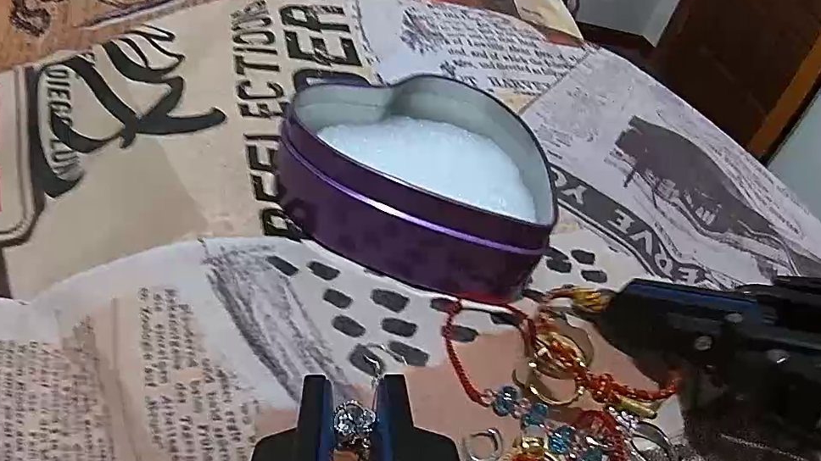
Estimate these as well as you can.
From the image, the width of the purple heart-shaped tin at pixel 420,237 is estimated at 9.4 centimeters.
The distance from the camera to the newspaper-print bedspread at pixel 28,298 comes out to 15.6 centimeters.
